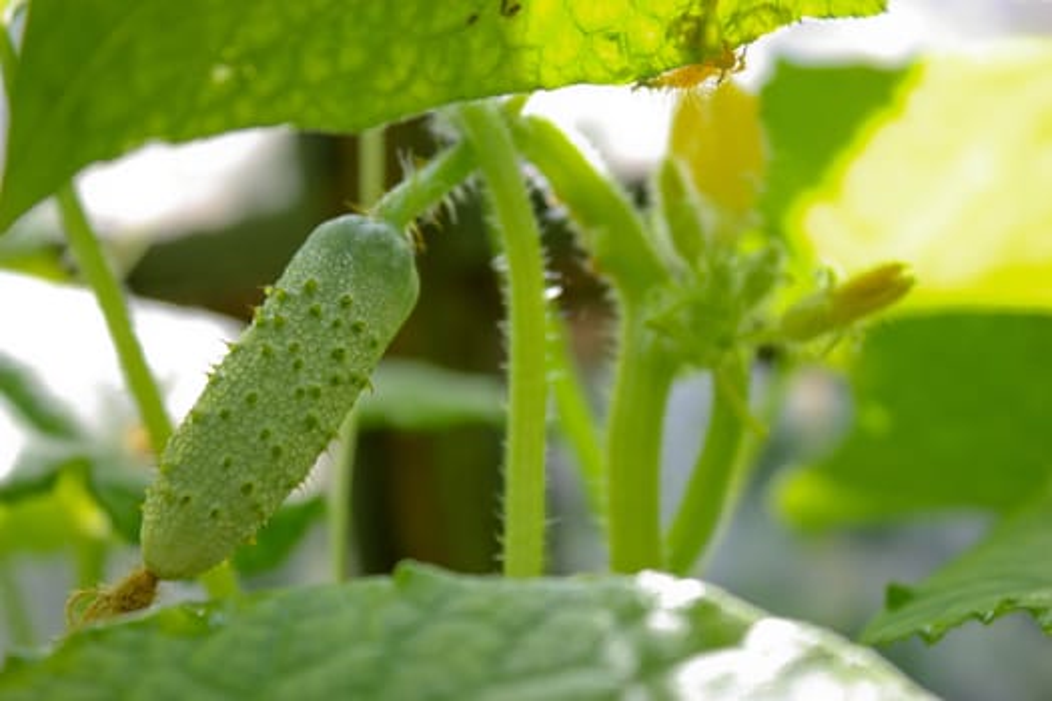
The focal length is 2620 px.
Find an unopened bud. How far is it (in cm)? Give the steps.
Position in the image: (846, 301)
Endpoints: (780, 331), (910, 275)
Size in pixels = √((910 - 780)² + (331 - 275)²) = 142 px
Real size ≈ 2.7 cm
Depth = focal length × real size / size in pixels = 2620 × 2.7 / 142 = 49.8 cm
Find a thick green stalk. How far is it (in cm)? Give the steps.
Position in the image: (519, 339)
Endpoints: (495, 107), (536, 571)
Size in pixels = √((536 - 495)² + (571 - 107)²) = 466 px
Real size ≈ 8.2 cm
Depth = focal length × real size / size in pixels = 2620 × 8.2 / 466 = 46.1 cm
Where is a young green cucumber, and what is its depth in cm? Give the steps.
Position in the image: (279, 395)
Endpoints: (159, 575), (391, 227)
Size in pixels = √((391 - 159)² + (575 - 227)²) = 418 px
Real size ≈ 6.6 cm
Depth = focal length × real size / size in pixels = 2620 × 6.6 / 418 = 41.4 cm
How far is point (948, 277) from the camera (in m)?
0.71
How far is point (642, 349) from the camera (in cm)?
50.5
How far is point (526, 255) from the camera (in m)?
0.46
